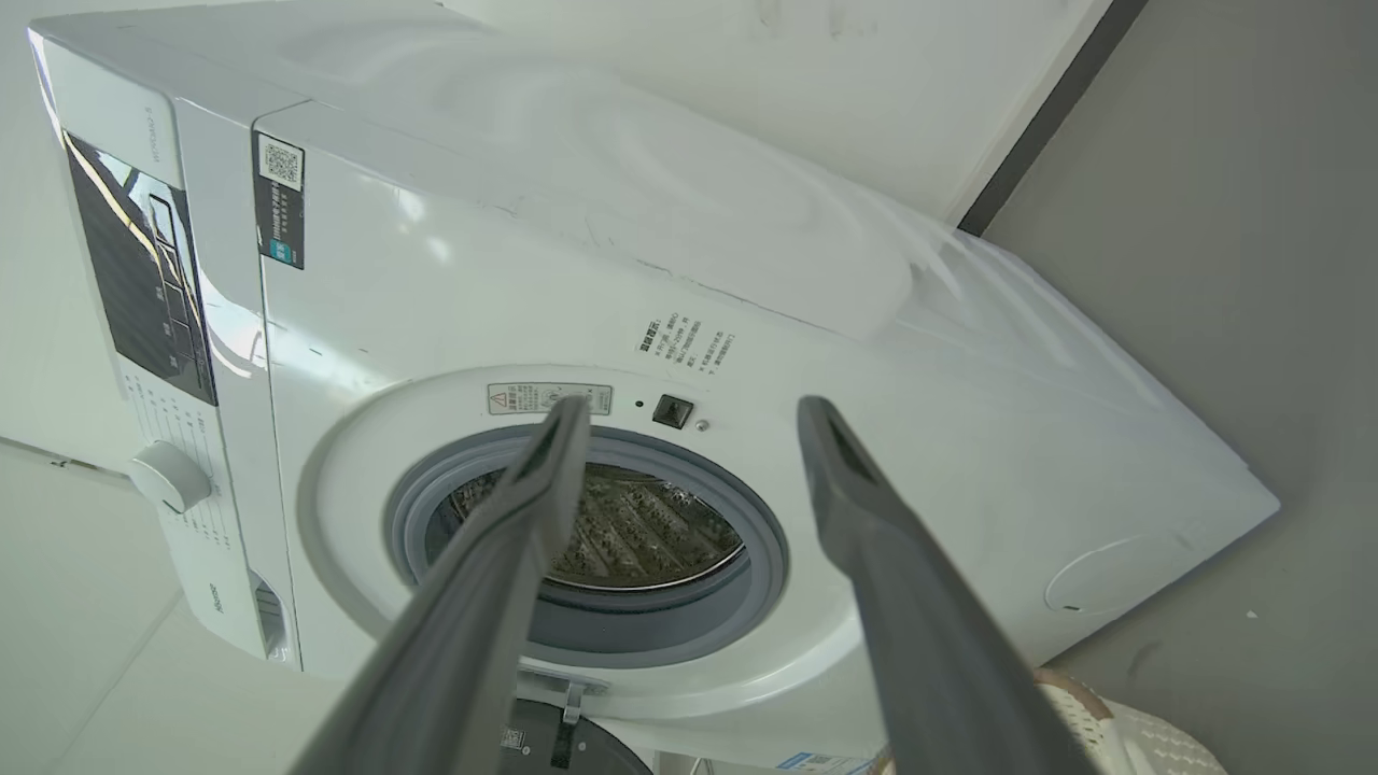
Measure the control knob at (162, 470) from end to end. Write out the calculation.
Physical size ≈ 5.5 cm
Edge pixels: (141, 449), (196, 505)
Size in pixels = √((196 - 141)² + (505 - 449)²) = 78 px
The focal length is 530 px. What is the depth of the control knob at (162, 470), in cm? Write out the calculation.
Distance from the camera = focal length · physical size / size in pixels = 530 · 5.5 / 78 = 37.4 cm
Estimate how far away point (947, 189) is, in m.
0.836
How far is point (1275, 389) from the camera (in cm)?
42.7
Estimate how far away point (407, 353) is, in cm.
31.0
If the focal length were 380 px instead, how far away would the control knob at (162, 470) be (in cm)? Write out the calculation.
Distance from the camera = focal length · physical size / size in pixels = 380 · 5.5 / 78 = 26.8 cm
